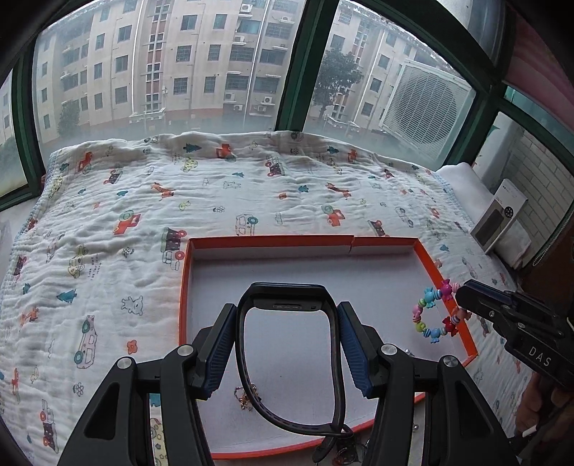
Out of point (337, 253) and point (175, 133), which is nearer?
point (337, 253)

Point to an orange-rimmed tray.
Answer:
[185,287]

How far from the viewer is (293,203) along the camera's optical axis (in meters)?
0.31

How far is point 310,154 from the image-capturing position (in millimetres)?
407

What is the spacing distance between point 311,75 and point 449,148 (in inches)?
22.93

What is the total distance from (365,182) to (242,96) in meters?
0.29

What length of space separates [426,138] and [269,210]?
574 millimetres

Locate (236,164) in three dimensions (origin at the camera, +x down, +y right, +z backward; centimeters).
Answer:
(-14.6, -8.8, -35.3)

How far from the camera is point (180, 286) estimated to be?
0.645ft

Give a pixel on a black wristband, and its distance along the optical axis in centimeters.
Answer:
(337,358), 10.8 centimeters

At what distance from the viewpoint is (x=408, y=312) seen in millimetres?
228

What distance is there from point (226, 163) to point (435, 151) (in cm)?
65.2

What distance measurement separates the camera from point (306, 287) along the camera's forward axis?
0.385ft

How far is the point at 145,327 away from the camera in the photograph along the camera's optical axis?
0.16 metres

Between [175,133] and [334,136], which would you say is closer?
[175,133]

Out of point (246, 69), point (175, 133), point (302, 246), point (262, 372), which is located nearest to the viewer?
point (262, 372)

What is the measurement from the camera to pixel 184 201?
0.875 ft

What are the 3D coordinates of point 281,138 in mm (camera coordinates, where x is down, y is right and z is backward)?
(-207, -12, -376)

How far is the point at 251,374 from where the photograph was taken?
0.515 ft
